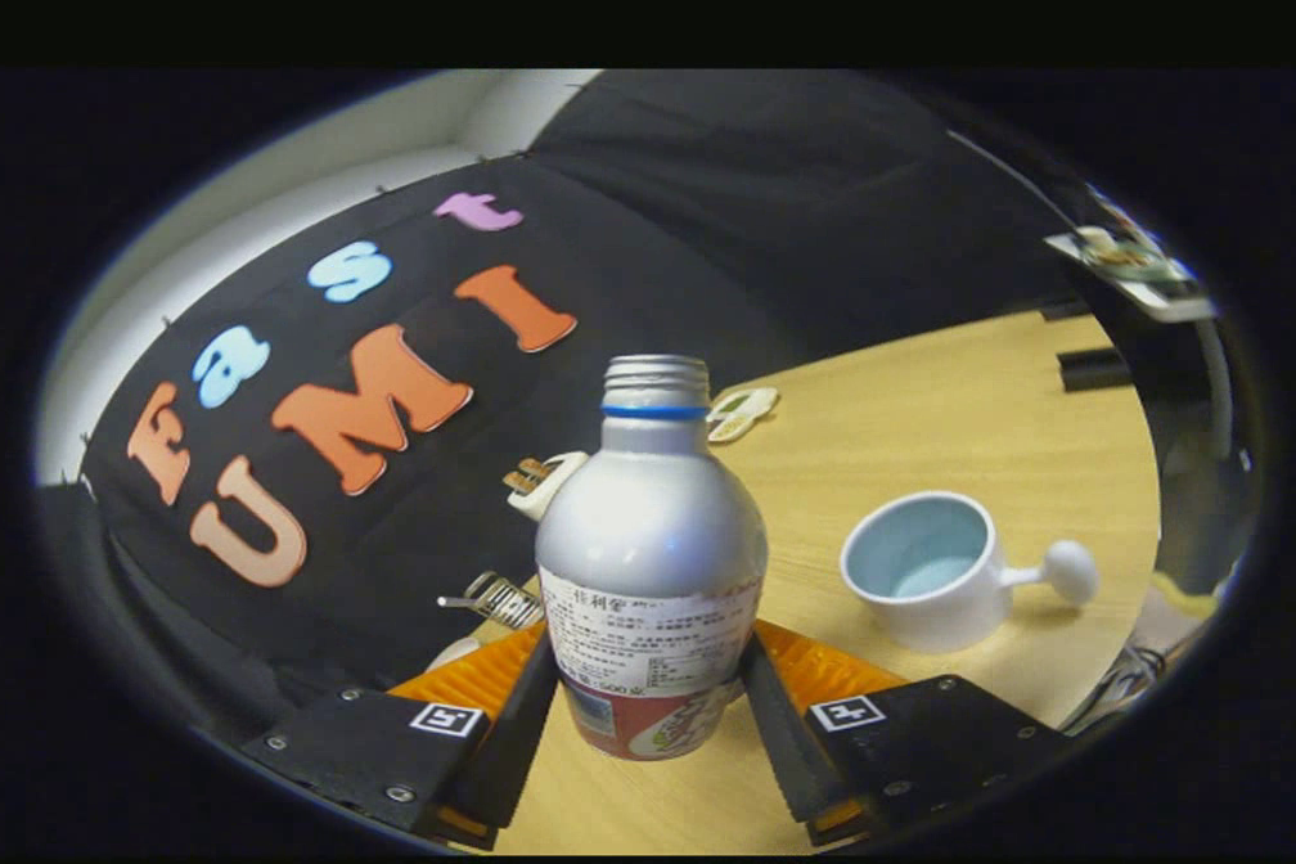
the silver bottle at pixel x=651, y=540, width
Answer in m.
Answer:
I'd estimate 0.057 m.
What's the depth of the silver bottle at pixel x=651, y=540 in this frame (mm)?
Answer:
Estimated at 89 mm.
